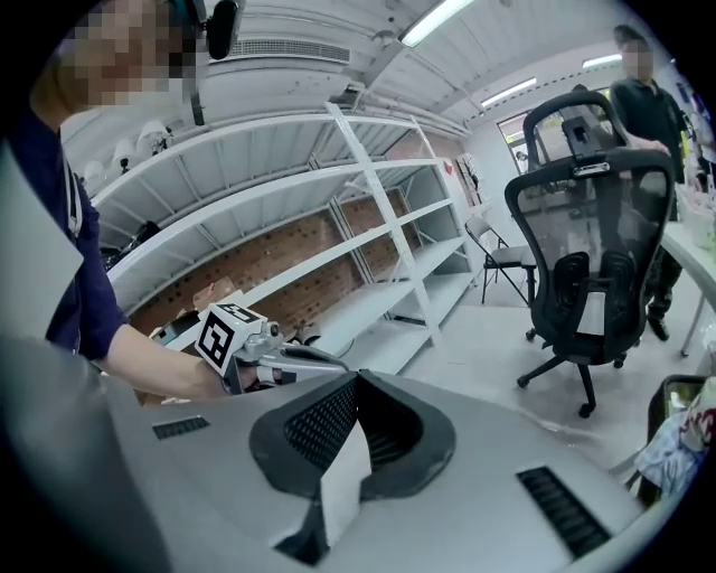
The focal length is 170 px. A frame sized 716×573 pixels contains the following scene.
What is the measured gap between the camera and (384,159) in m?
1.74

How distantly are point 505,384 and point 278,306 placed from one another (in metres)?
1.62

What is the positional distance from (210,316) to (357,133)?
1632 mm

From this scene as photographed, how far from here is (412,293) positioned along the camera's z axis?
70.24 inches

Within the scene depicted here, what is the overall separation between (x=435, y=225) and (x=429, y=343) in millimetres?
1343

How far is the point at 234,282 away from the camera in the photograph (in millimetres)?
1086

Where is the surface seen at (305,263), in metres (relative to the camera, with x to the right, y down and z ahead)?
(-0.248, -0.111, 0.760)

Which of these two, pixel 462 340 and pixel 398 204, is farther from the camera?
pixel 398 204

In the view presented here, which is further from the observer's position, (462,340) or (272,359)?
(462,340)

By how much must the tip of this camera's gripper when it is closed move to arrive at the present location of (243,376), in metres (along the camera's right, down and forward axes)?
(-0.128, 0.050, 0.054)

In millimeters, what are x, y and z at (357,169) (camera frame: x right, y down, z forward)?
(-13, -714, 903)

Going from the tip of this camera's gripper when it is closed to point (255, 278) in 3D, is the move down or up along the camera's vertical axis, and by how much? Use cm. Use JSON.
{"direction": "up", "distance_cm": 12.4}

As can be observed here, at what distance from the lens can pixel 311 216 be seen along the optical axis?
1.41m

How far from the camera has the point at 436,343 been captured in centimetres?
124.6

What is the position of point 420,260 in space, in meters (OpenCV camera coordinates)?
(0.565, -0.254, 1.516)

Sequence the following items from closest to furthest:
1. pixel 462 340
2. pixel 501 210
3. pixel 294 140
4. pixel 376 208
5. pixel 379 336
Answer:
1. pixel 294 140
2. pixel 462 340
3. pixel 379 336
4. pixel 376 208
5. pixel 501 210

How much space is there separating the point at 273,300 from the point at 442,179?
1962 millimetres

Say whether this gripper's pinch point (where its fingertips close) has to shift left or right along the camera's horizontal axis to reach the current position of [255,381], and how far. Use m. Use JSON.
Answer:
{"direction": "left", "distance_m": 0.118}

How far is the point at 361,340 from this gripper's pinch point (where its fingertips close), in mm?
1456

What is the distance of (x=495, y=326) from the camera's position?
1.10 meters

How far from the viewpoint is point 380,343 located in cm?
136.4

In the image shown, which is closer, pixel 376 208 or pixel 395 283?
pixel 395 283

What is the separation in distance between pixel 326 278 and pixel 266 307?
1.818 feet

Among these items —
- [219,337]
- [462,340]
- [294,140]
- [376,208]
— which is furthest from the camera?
[376,208]

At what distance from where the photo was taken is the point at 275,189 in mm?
667

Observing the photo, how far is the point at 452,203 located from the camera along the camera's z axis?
1482mm

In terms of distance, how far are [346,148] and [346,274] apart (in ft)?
3.95
